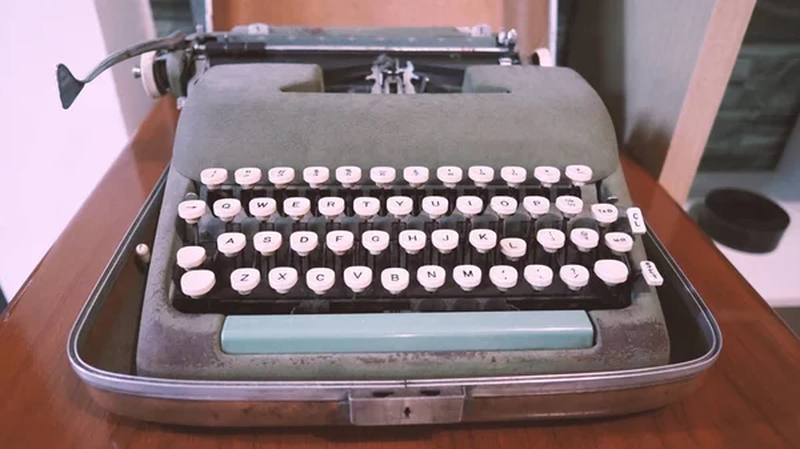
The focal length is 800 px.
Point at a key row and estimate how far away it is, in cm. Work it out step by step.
Location: (424, 279)
Opposite edges: (180, 283), (660, 275)
Apparent span = √((660 - 180)² + (283 - 275)²) = 480 px
Actual span ≈ 24.1 cm
Distance = focal length · actual span / apparent span = 800 · 24.1 / 480 = 40.2 cm
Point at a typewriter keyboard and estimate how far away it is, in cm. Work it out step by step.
Location: (402, 241)
Opposite edges: (186, 241), (642, 229)
Apparent span = √((642 - 186)² + (241 - 229)²) = 456 px
Actual span ≈ 25.1 cm
Distance = focal length · actual span / apparent span = 800 · 25.1 / 456 = 44.0 cm
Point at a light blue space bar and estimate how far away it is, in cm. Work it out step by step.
Location: (406, 332)
Opposite edges: (222, 335), (592, 329)
Apparent span = √((592 - 222)² + (335 - 329)²) = 370 px
Actual span ≈ 18.3 cm
Distance = focal length · actual span / apparent span = 800 · 18.3 / 370 = 39.6 cm
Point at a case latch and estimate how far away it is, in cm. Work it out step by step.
Location: (407, 407)
Opposite edges: (350, 408), (463, 404)
Apparent span = √((463 - 350)² + (408 - 404)²) = 113 px
Actual span ≈ 5.5 cm
Distance = focal length · actual span / apparent span = 800 · 5.5 / 113 = 38.9 cm
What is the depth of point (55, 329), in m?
0.457
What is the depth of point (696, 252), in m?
0.538
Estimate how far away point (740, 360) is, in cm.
45.1
